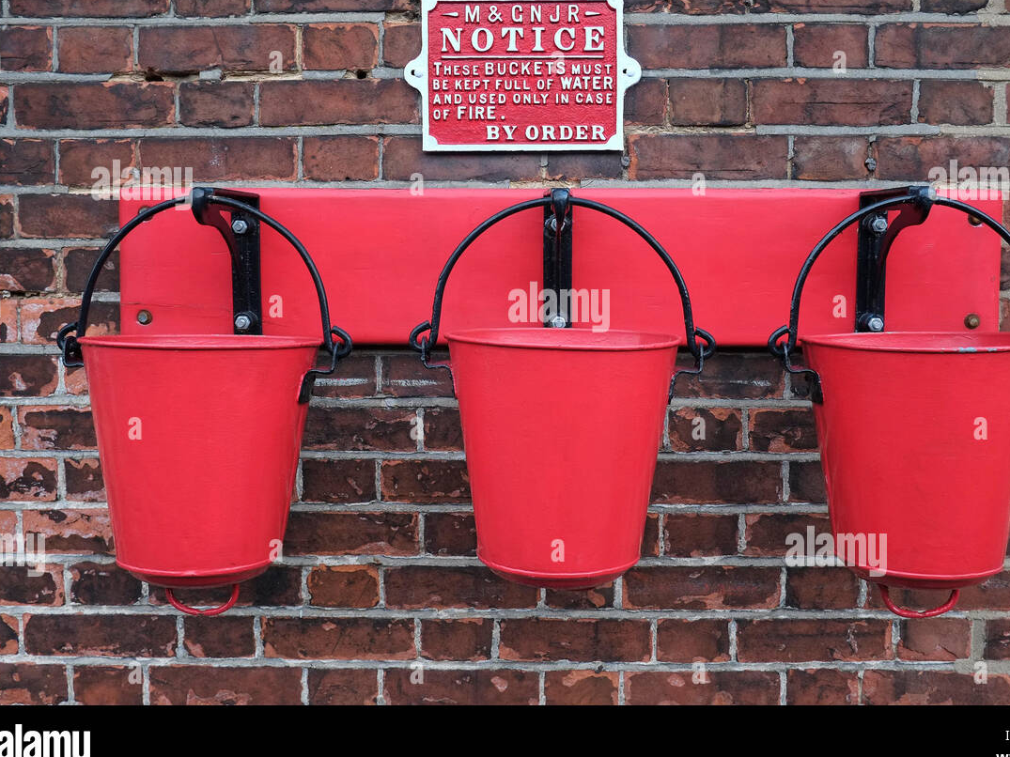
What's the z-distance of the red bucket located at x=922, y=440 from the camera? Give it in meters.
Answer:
1.211 meters
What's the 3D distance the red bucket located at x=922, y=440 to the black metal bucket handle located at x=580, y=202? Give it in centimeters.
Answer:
51.8 centimeters
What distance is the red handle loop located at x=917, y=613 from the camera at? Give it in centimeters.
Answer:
130.4 centimeters
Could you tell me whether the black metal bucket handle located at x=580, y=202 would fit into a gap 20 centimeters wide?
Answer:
no
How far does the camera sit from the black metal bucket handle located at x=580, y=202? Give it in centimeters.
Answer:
132.0 centimeters
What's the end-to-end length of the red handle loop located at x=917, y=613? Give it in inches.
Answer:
3.6 inches
